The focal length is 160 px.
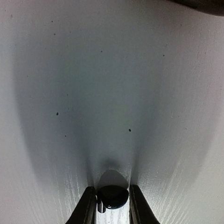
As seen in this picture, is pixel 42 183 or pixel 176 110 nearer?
pixel 176 110

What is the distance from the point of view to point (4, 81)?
71 millimetres

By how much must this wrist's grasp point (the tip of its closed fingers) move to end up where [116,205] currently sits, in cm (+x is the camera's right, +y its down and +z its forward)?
(0.2, 0.7, -0.3)

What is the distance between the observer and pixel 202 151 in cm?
8.0

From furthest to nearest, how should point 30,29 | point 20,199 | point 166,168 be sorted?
1. point 20,199
2. point 166,168
3. point 30,29

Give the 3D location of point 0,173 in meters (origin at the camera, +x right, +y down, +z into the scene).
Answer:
(-0.087, 0.048, 0.098)

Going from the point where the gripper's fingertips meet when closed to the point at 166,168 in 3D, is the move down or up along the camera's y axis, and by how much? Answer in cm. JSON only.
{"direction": "up", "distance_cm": 2.0}

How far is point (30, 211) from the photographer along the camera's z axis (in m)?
0.114

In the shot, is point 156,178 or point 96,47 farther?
point 156,178

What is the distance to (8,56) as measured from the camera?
0.066 metres

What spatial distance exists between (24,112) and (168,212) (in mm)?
122

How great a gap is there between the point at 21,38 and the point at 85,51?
0.033 m

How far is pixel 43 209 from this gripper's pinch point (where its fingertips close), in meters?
0.068

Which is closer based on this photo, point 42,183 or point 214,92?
point 214,92

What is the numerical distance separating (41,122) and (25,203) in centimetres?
8.9

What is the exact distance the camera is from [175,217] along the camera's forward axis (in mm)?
105

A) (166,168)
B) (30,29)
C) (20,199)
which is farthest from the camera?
(20,199)

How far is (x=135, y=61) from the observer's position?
65 mm

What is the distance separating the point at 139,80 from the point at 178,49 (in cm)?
2.2

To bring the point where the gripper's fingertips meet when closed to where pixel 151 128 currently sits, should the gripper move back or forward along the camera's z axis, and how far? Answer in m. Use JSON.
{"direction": "back", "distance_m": 0.017}

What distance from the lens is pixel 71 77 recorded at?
0.069m

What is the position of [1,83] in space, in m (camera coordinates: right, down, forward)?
(-0.060, -0.015, 0.072)

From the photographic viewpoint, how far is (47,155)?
86mm

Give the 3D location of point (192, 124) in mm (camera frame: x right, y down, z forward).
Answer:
(41, 6, 74)

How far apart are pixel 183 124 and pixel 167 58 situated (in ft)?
0.108

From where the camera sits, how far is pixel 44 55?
6.6 centimetres

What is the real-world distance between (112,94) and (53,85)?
0.091ft
